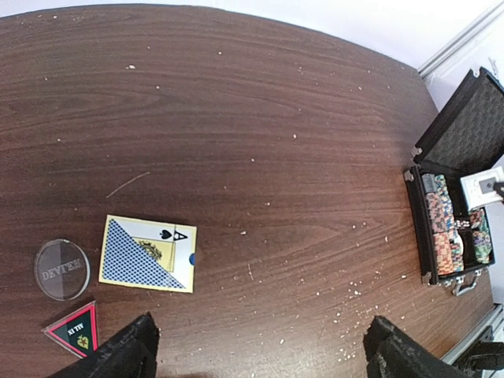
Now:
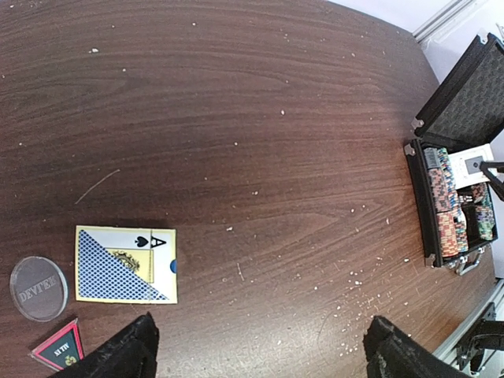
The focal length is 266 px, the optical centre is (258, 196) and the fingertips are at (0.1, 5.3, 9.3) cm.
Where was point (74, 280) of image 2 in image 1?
[99, 264]
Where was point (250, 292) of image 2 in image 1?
[257, 291]
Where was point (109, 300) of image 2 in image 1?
[130, 284]
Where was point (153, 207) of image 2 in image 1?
[176, 208]
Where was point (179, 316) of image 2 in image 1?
[191, 307]
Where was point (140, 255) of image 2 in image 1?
[163, 246]
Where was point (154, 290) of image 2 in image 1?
[173, 279]
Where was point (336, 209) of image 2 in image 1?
[339, 224]
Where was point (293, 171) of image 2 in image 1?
[301, 187]
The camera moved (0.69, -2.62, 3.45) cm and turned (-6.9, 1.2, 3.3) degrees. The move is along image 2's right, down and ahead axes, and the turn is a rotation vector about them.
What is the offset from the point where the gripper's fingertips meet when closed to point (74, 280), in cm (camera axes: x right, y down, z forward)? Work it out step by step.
Same point in image 1: (99, 264)
Lens distortion: too large to triangulate
Depth ≈ 19.6 cm
Right of the camera ≈ -17.0 cm
Down from the camera ≈ 7.7 cm
From the fingertips = (right, down, depth) - fingertips = (-17.0, 7.7, 19.6) - (0.1, 5.3, 9.3) = (-17.1, 2.4, 10.3) cm
Would the fingertips close on that exact spot? no
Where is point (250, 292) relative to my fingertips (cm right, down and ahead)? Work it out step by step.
Same point in image 1: (257, 291)
Lens distortion: small
Without the rotation = (257, 291) rotated by (6.9, -1.2, -3.3) degrees = (256, 256)
Shift in y = 256 - 292 = -36 px
Pixels from centre = 256 - 196 = 60 px
Depth = (focal length × move down - pixels from centre × move ahead) / shift = (266 × (-2.62) - 60 × 3.45) / (-36) = (-696.92 - 207) / (-36) = -903.92 / (-36) = 25.1 cm
Right of the camera ≈ -0.9 cm
Down from the camera ≈ 9.5 cm
From the fingertips = (right, down, depth) - fingertips = (-0.9, 9.5, 25.1) - (0.1, 5.3, 9.3) = (-1.0, 4.2, 15.8) cm
Would the fingertips close on that exact spot? no
